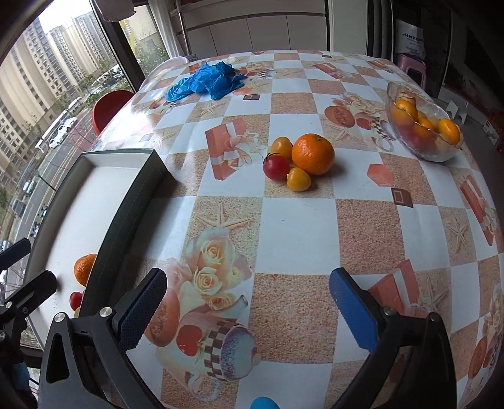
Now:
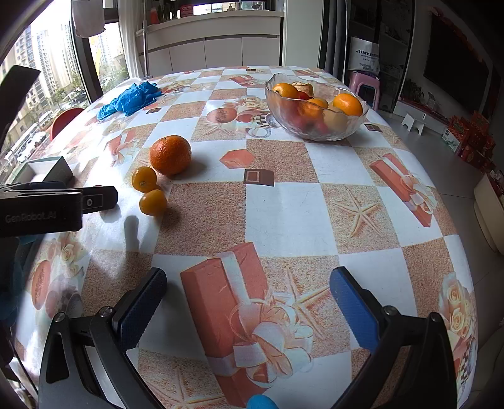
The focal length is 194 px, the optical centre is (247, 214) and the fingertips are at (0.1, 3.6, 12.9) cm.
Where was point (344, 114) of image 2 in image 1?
[450, 143]
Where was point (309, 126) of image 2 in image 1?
[426, 147]
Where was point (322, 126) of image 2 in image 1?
[433, 148]
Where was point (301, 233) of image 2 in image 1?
[432, 250]
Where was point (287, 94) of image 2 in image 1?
[411, 114]
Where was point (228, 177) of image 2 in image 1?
[382, 196]
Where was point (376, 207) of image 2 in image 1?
[466, 228]
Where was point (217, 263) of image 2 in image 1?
[391, 278]
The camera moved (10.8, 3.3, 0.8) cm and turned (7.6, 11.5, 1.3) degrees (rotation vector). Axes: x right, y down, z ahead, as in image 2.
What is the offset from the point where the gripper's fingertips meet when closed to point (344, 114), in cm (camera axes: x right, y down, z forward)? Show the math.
Same point in image 1: (450, 143)
Lens distortion: too large to triangulate
Depth by eye ≈ 14.9 cm
Right of the camera ≈ 9.2 cm
Down from the camera ≈ -9.5 cm
From the fingertips = (right, down, depth) − fingertips = (9.2, -9.5, 14.9) − (0.1, 3.6, 12.9) = (9.1, -13.1, 2.0) cm
Between the fingers? no
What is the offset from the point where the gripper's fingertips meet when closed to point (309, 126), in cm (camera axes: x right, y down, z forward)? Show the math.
Same point in image 1: (426, 147)
Lens distortion: too large to triangulate
Depth by eye ≈ 17.4 cm
Right of the camera ≈ 6.3 cm
Down from the camera ≈ -8.9 cm
From the fingertips = (right, down, depth) − fingertips = (6.3, -8.9, 17.4) − (0.1, 3.6, 12.9) = (6.2, -12.5, 4.5) cm
Between the fingers? no
